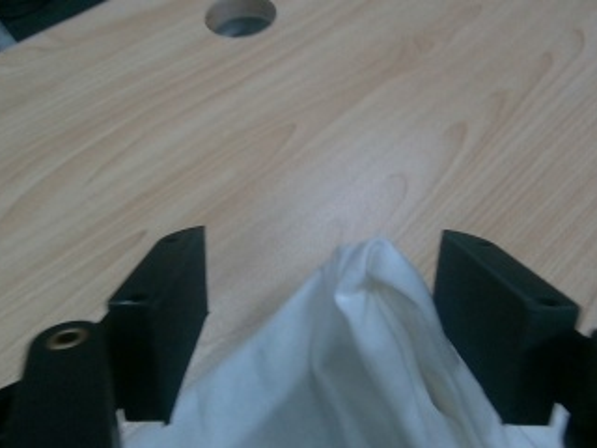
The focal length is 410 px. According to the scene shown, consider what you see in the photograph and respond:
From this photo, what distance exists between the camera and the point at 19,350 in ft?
0.542

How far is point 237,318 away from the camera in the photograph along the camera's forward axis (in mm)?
171

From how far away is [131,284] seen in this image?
74mm

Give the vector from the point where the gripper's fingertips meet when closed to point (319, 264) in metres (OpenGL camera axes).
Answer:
(0.005, -0.010, -0.069)

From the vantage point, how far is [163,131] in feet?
0.740

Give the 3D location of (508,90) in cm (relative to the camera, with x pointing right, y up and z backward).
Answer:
(12.0, 7.6, -23.6)

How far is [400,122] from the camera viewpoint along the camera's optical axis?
0.225m

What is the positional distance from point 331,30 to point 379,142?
0.325 ft

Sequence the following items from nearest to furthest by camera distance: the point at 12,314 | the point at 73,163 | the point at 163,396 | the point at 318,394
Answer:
the point at 163,396 → the point at 318,394 → the point at 12,314 → the point at 73,163

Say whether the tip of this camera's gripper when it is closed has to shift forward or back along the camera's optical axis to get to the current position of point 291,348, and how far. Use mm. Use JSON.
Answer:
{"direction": "forward", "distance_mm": 41}

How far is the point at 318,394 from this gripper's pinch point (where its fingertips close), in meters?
0.061

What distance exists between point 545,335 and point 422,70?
21.0 cm

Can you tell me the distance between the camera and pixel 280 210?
198 millimetres

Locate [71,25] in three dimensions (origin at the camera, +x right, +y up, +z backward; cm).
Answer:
(-16.1, 14.1, -27.9)

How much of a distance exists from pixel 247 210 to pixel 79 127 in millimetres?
117

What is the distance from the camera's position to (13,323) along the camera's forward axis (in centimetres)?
17.1

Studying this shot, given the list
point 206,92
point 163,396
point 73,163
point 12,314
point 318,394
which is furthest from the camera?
point 206,92

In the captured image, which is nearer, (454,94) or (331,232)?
(331,232)

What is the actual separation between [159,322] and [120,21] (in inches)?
11.10

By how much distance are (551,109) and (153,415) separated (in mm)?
247

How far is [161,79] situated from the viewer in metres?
0.248

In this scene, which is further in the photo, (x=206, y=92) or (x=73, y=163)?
(x=206, y=92)

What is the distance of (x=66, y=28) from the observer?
0.907 ft

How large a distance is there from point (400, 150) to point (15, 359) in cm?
20.3

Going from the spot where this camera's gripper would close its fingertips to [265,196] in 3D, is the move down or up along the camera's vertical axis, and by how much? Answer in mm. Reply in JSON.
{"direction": "up", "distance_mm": 21}

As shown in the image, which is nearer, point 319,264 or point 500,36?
point 319,264

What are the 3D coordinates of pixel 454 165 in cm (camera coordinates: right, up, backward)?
(7.9, 3.0, -20.9)
